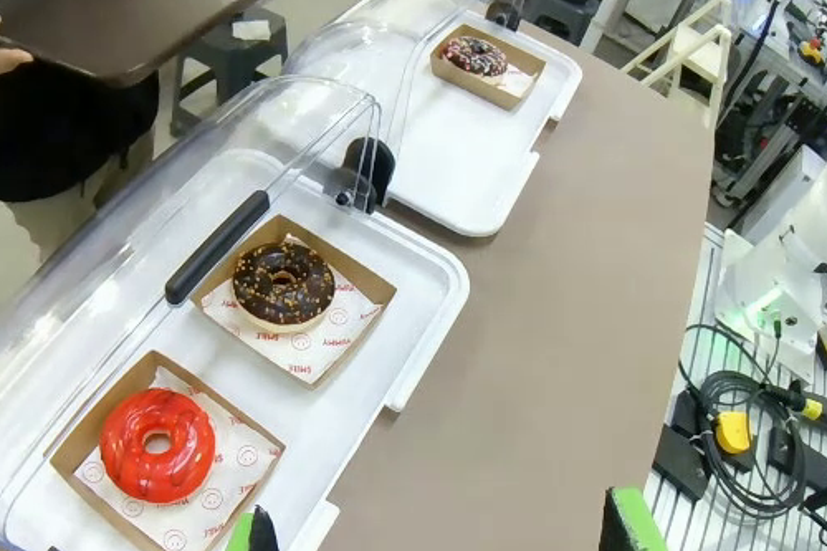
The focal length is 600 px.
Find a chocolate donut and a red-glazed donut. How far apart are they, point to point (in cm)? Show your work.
Chocolate donut: pixel (282, 282), depth ≈ 52.8 cm
Red-glazed donut: pixel (164, 477), depth ≈ 42.0 cm
Difference in the image plane ≈ 17.0 cm
Depth difference = 52.8 - 42.0 = 10.8 cm
Straight-line distance = sqrt(difference in the image plane^2 + depth difference^2) = sqrt(17.0^2 + 10.8^2) = 20.1 cm
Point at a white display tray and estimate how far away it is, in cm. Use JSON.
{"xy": [323, 422], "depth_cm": 50.1}
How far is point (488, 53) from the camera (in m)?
0.778
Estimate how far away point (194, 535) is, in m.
0.432
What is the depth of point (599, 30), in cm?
192.7
